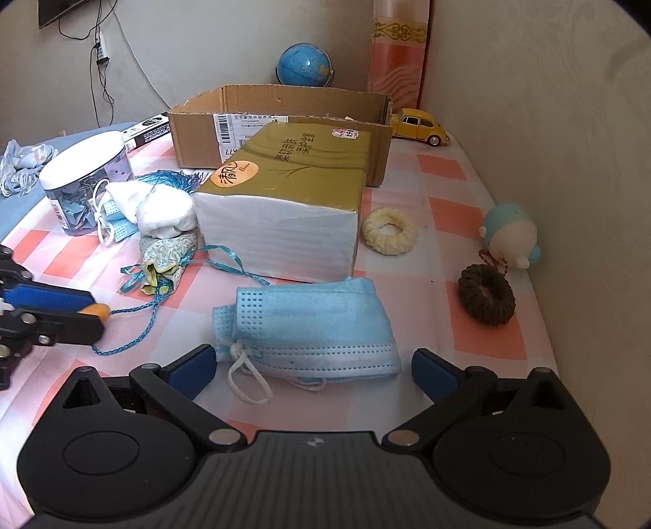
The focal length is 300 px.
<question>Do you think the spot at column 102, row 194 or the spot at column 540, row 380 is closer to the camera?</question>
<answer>the spot at column 540, row 380</answer>
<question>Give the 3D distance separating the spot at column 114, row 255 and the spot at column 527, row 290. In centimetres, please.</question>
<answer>32.8 centimeters</answer>
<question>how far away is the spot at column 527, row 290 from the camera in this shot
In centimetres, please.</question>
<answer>19.4 centimeters</answer>
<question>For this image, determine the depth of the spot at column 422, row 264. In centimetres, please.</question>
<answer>20.6 centimeters</answer>
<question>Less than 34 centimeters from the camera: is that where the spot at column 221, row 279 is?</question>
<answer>yes</answer>
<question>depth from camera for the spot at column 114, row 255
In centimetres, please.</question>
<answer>20.5 centimeters</answer>
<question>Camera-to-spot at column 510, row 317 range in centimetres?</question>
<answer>16.3 centimeters</answer>
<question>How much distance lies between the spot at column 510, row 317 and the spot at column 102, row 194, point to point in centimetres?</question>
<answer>33.6 centimeters</answer>
